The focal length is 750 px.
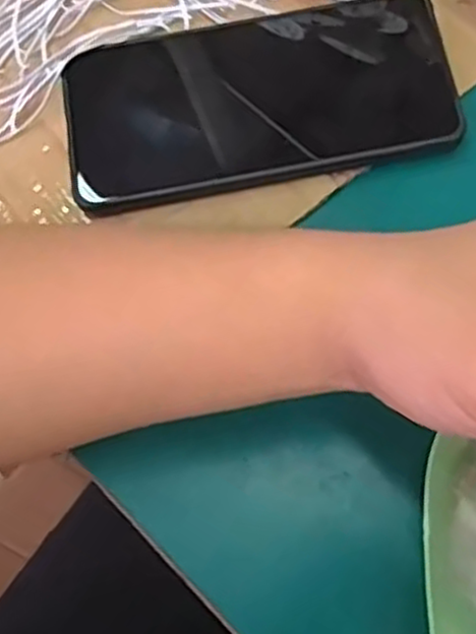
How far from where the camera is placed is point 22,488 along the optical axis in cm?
74.8

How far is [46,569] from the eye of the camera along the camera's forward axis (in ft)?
1.727

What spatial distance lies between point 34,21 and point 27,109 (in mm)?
44

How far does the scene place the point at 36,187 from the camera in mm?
334

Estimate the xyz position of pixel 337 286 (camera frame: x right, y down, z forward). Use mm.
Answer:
(26, -8, 192)

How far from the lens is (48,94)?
336mm

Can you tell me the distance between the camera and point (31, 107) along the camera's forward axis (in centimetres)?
33.7

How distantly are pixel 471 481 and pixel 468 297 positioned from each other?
5.26 inches

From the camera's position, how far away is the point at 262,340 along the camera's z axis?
0.206m

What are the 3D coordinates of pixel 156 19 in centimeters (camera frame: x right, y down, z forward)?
(-3.6, -13.5, 34.1)

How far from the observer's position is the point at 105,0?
13.74 inches

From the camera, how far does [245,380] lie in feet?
0.701

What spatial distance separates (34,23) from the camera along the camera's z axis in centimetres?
34.8

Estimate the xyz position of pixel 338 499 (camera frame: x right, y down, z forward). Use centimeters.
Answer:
(4.5, 8.1, 33.7)
